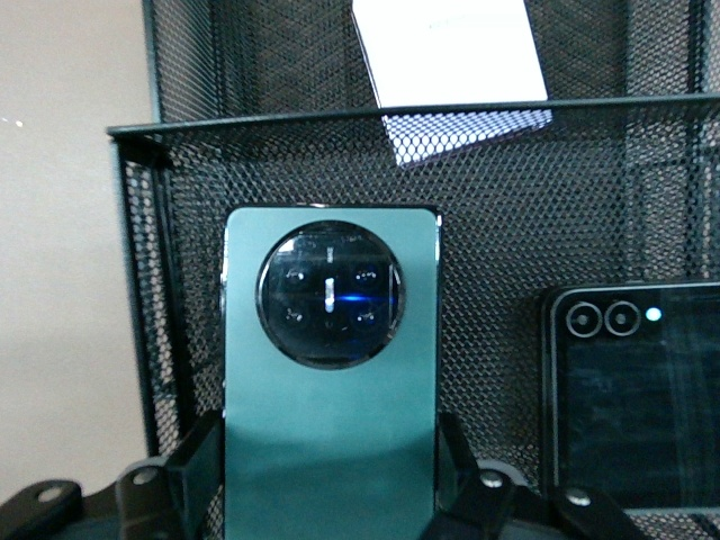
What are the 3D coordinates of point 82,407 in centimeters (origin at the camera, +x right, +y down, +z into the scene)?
(-19.4, 9.4, 29.9)

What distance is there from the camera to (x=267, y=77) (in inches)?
10.88

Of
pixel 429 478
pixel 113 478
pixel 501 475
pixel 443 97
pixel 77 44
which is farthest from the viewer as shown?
pixel 113 478

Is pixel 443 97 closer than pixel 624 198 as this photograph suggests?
Yes

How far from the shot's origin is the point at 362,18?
0.196m

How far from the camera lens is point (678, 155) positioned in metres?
0.231

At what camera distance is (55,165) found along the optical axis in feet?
0.931

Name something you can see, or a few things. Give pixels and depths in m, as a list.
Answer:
- black phone [636, 395]: 0.153 m
- green phone [329, 377]: 0.140 m

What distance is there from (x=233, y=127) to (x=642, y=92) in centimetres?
25.7

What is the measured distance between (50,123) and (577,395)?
339 millimetres

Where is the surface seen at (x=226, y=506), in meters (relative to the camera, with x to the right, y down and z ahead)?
(-0.044, 0.076, 0.139)

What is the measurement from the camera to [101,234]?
288 mm

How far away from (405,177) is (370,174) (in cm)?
2.3

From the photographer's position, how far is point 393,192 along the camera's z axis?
28.4 cm

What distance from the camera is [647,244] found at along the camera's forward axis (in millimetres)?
273

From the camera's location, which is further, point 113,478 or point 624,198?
point 113,478

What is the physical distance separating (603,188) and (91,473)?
0.399m

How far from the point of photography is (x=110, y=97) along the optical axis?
0.279 m
